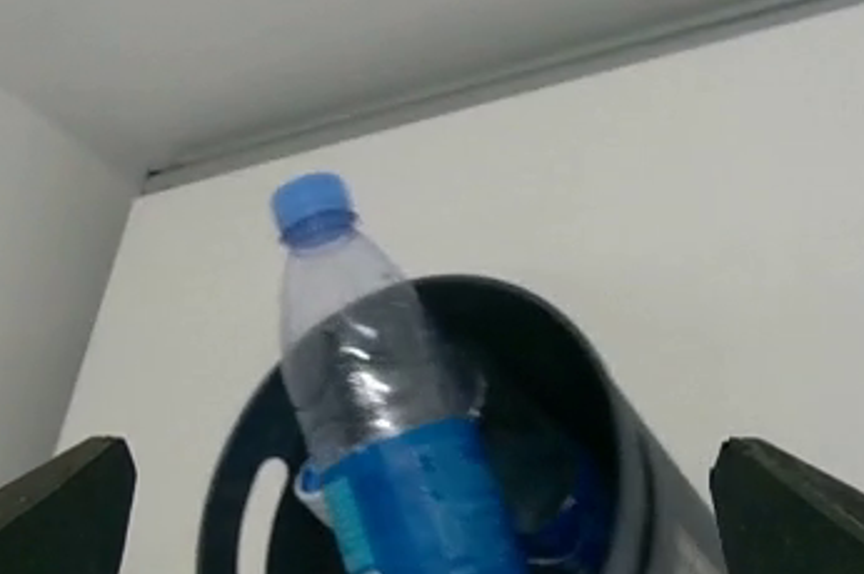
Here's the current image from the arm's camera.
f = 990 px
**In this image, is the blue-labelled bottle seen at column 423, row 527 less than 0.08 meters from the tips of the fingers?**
no

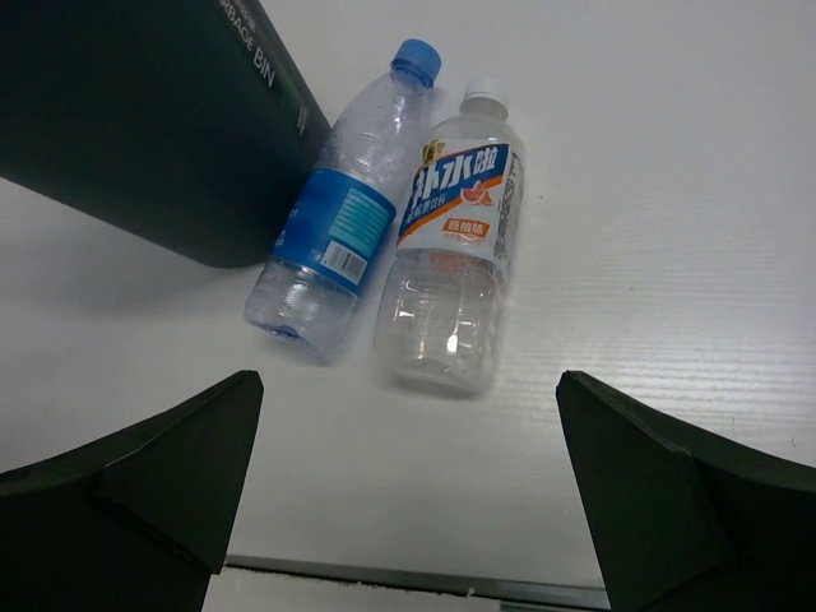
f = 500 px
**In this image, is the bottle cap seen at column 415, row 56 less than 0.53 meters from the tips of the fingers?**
yes

